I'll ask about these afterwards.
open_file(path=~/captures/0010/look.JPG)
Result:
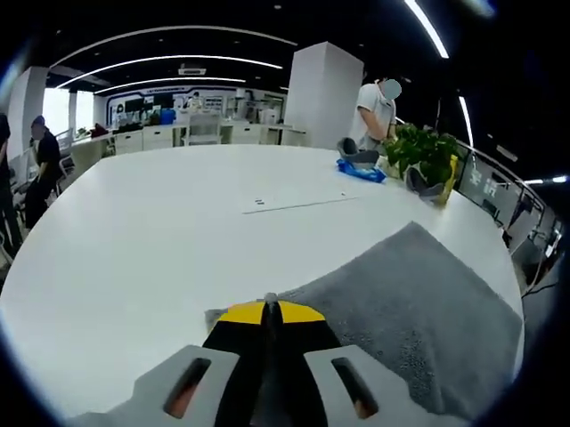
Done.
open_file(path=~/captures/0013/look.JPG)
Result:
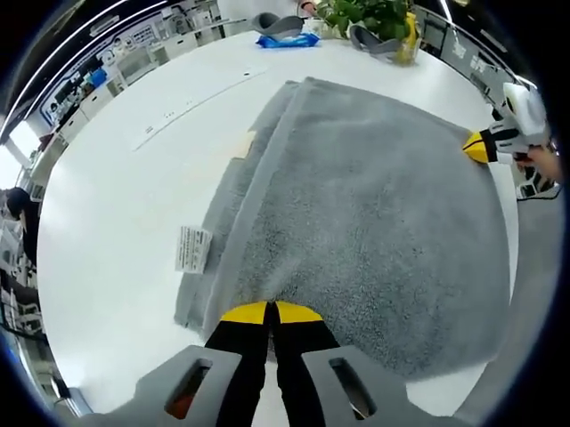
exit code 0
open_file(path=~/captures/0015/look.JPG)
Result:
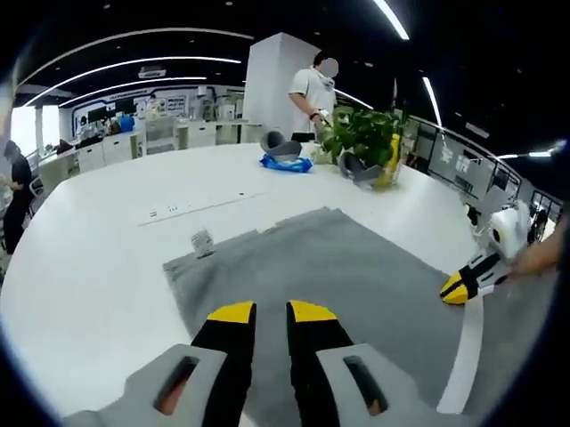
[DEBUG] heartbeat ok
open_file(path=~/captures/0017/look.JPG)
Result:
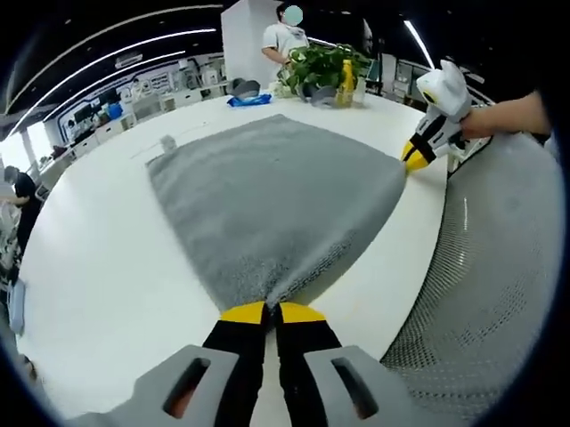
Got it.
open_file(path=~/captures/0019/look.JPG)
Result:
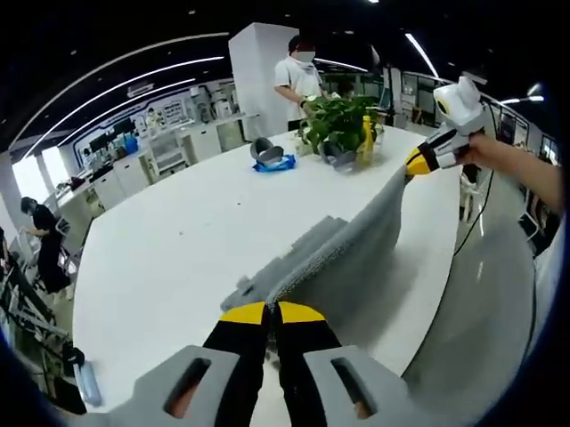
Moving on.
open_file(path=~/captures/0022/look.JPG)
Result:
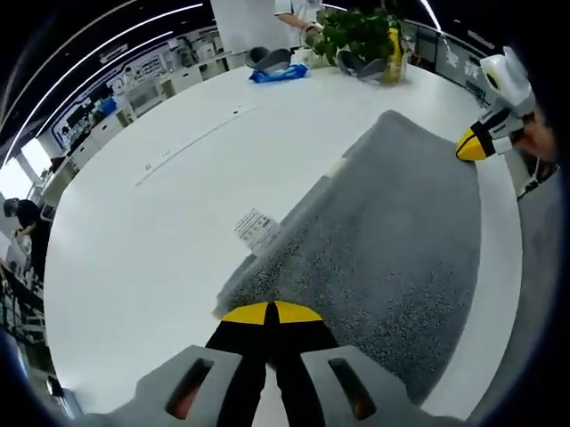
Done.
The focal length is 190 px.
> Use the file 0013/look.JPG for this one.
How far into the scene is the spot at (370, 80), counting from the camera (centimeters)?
25.6 cm
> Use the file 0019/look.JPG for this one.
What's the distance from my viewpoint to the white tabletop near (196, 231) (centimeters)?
49.8 cm
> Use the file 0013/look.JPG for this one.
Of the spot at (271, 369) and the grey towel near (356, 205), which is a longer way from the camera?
The grey towel near (356, 205)
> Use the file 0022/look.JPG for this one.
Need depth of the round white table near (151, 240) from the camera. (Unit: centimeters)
18.2 cm
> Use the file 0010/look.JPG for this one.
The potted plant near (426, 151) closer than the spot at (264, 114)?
Yes
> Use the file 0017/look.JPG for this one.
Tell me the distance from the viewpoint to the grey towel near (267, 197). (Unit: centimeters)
20.1 cm
